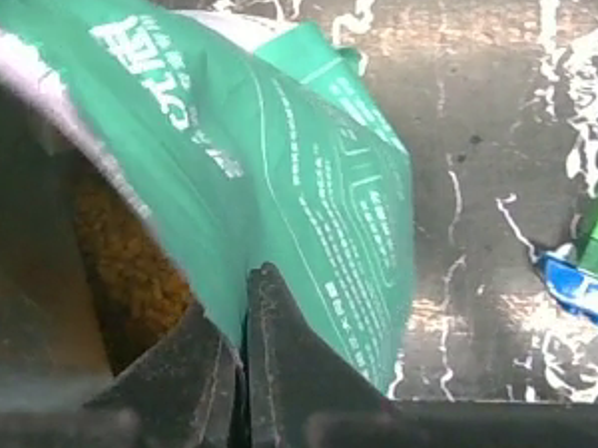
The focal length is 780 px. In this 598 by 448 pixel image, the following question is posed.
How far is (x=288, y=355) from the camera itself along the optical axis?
0.324ft

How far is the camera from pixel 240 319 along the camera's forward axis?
116 mm

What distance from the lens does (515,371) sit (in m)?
0.475

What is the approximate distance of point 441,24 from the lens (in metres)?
0.457

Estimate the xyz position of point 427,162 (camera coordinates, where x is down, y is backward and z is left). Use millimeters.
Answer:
(-37, -467, -75)

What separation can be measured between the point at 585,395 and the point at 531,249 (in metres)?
0.091

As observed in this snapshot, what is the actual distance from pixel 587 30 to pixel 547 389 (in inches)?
8.26

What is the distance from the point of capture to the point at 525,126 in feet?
1.503

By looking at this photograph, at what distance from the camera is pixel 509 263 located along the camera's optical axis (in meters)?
0.468

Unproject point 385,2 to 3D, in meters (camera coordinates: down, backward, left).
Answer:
(-0.131, -0.459, -0.051)

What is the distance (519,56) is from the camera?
0.454 meters

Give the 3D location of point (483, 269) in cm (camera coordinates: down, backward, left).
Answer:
(2.6, -47.1, -10.8)

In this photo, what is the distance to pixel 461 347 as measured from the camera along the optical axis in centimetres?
47.8

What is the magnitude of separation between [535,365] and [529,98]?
15.7cm

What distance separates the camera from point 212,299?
122 mm
